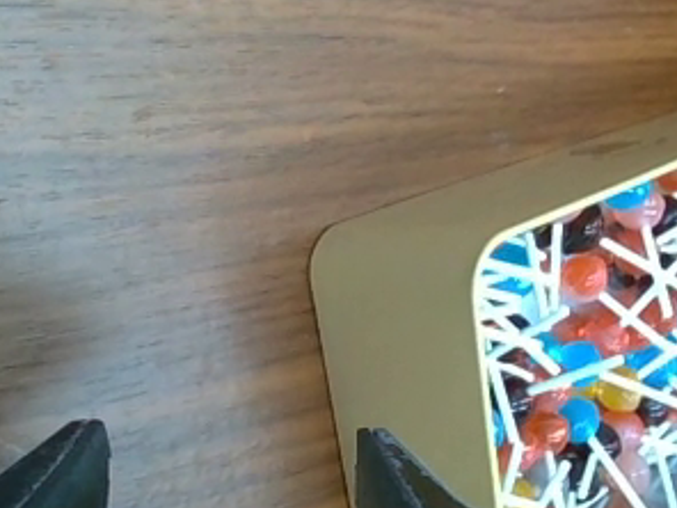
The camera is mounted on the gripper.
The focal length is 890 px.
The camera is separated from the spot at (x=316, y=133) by 0.21 metres.
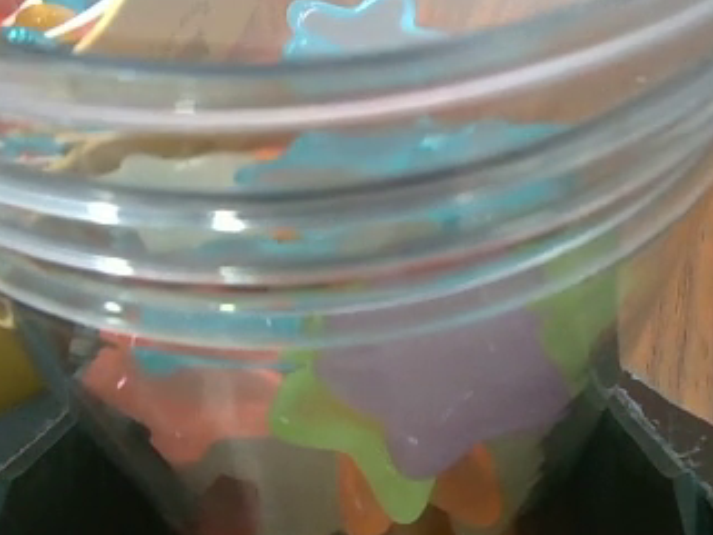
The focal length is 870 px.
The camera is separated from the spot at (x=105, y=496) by 0.11 metres.
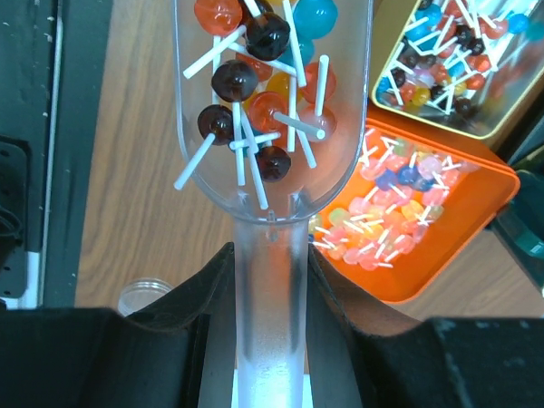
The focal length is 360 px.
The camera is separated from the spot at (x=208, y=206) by 0.35 metres.
